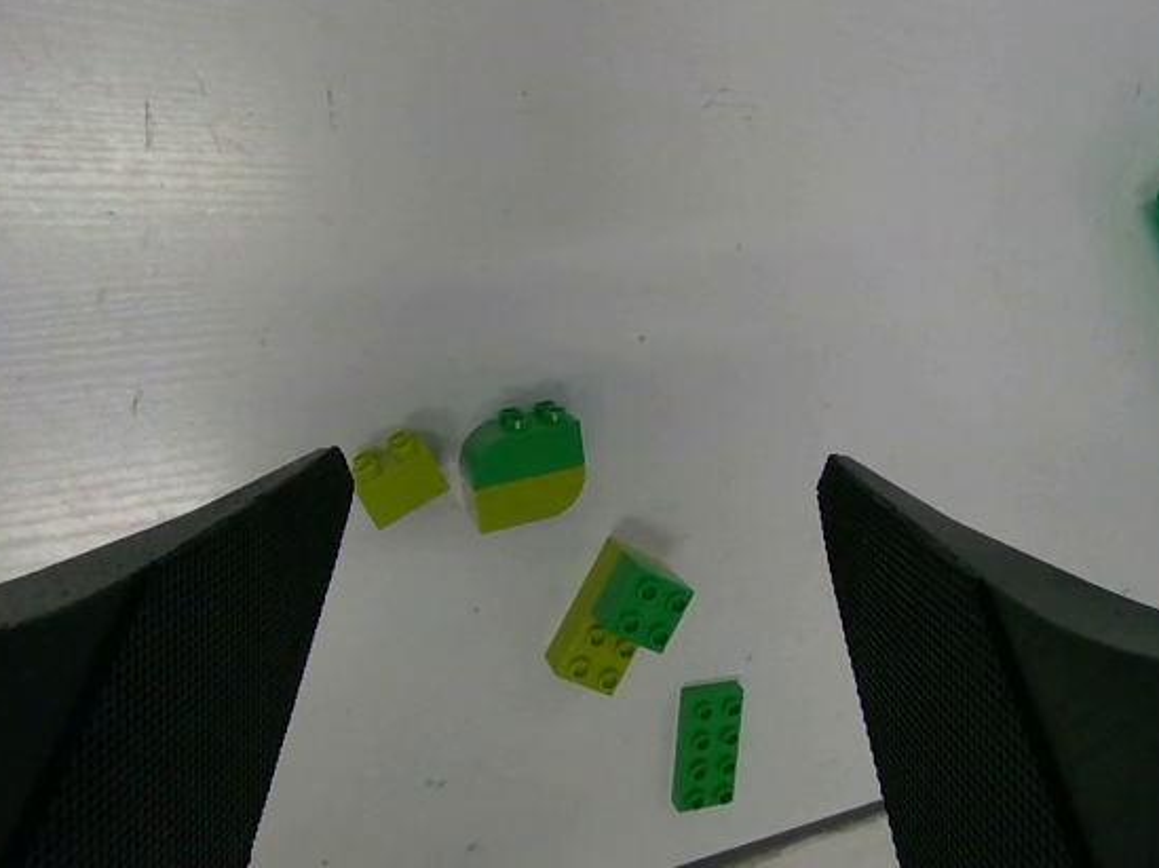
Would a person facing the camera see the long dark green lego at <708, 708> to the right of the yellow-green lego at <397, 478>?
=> no
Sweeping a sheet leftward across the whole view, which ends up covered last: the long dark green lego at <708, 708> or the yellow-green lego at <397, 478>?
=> the yellow-green lego
